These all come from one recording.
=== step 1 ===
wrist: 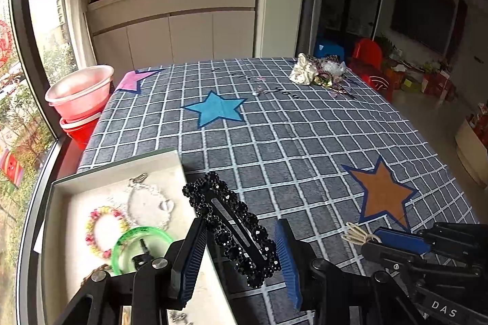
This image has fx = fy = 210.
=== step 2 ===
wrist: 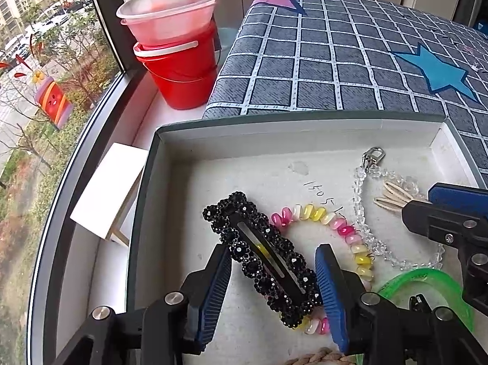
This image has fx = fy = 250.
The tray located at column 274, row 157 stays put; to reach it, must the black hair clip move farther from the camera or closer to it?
farther
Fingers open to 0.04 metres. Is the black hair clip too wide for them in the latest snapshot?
no
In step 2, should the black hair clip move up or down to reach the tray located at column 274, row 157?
up
